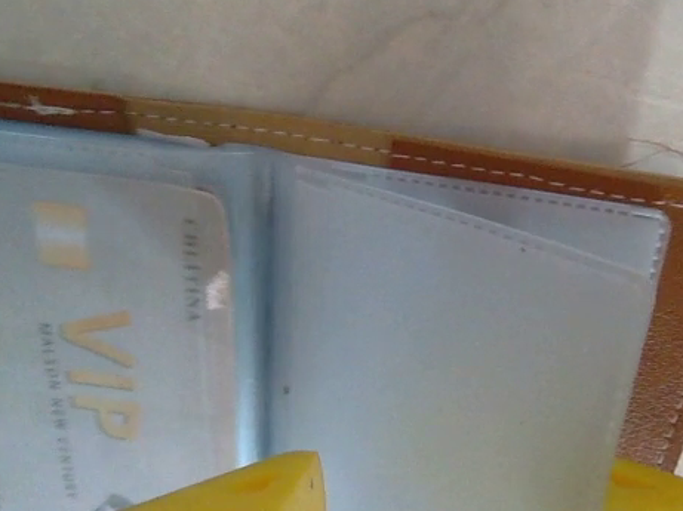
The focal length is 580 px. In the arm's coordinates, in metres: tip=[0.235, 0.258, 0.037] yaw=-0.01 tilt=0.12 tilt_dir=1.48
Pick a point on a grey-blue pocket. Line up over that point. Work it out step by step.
Grey-blue pocket: pixel (452, 378)
Where the gripper would land: (439, 466)
Offset right in the image ≈ 0.003 m
Offset up in the image ≈ 0.016 m
Image right, in the arm's axes = (cos(yaw), sin(yaw)) = (cos(-0.01), sin(-0.01)) = (1.000, -0.010)
Image up, in the arm's axes = (-sin(yaw), cos(yaw)) = (0.010, 1.000)
Move = offset right · image right + offset up · image up = 0.003 · (1.000, -0.010) + 0.016 · (0.010, 1.000) = (0.003, 0.016) m
Goal = tip + move = (0.235, 0.258) + (0.003, 0.016) = (0.238, 0.274) m
Length of the move = √(0.003² + 0.016²) = 0.016 m
Lined up already (within 0.02 m)? 0.016 < 0.02, so yes
